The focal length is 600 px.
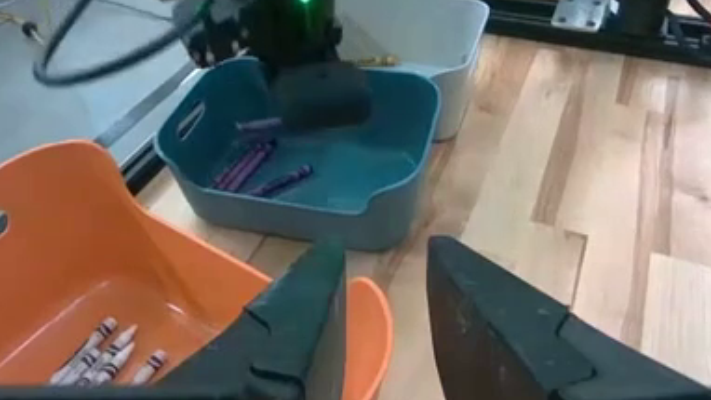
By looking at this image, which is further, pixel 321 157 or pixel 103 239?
pixel 321 157

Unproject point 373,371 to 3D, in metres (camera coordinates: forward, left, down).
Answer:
(0.280, -0.008, 0.077)

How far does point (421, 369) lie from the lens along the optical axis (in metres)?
0.390

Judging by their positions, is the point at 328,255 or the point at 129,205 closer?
the point at 328,255

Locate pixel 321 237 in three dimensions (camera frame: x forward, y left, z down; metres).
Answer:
(0.454, 0.026, 0.027)

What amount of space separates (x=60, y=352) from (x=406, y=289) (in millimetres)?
238

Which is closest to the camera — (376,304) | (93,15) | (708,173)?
(376,304)

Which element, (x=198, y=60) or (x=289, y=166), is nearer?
(x=198, y=60)

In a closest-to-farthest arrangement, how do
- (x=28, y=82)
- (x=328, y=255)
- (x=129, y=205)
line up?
(x=328, y=255) → (x=129, y=205) → (x=28, y=82)

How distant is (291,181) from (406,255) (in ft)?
0.402

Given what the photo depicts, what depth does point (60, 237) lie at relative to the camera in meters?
0.403

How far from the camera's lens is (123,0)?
106.85 inches

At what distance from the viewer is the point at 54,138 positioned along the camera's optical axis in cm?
199.2

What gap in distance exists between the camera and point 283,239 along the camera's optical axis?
1.549 ft

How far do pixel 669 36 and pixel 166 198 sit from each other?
53.2 cm

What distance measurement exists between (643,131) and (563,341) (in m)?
0.541

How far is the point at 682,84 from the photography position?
59.9cm

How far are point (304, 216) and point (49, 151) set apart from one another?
174mm

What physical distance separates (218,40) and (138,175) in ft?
0.608

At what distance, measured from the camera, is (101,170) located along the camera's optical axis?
0.385m

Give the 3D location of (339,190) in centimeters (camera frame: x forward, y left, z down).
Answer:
(50.7, 1.4, -0.8)

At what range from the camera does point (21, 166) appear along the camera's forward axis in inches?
14.46

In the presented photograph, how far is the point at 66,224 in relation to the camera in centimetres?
40.1
